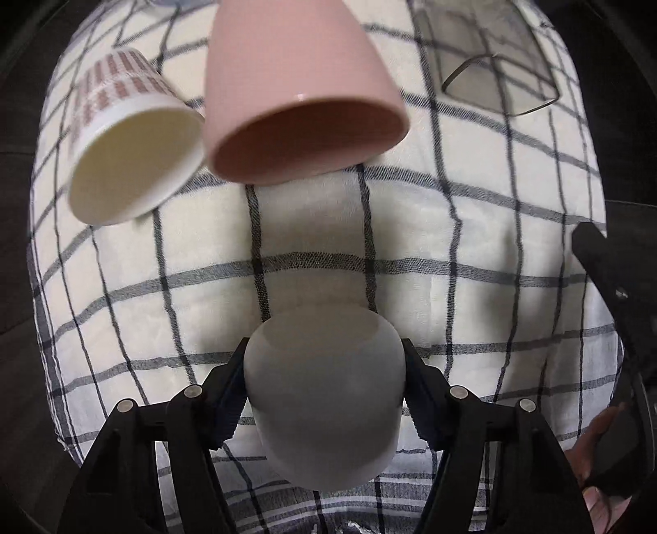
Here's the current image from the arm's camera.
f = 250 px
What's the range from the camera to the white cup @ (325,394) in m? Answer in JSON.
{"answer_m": 0.076}
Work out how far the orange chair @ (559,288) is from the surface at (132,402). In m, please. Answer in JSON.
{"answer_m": null}
